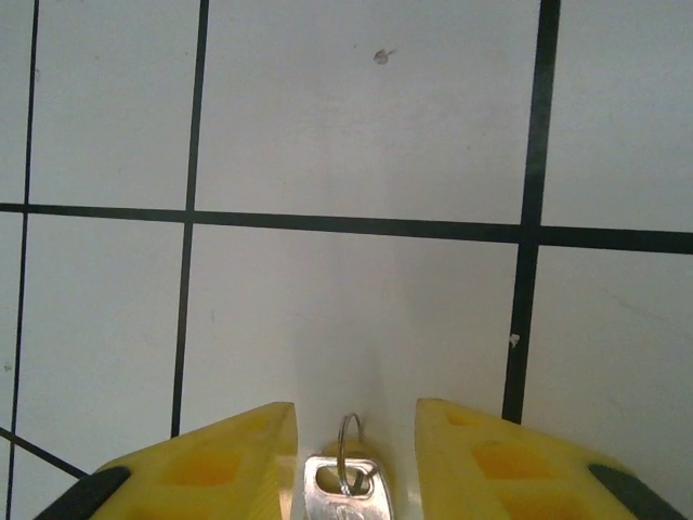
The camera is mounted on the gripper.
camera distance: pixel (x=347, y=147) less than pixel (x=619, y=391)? nope
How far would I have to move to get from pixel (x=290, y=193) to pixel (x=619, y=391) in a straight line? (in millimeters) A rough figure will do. 88
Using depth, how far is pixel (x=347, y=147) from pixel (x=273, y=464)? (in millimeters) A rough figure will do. 74
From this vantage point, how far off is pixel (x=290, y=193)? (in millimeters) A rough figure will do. 117
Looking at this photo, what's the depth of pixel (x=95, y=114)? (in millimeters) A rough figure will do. 159
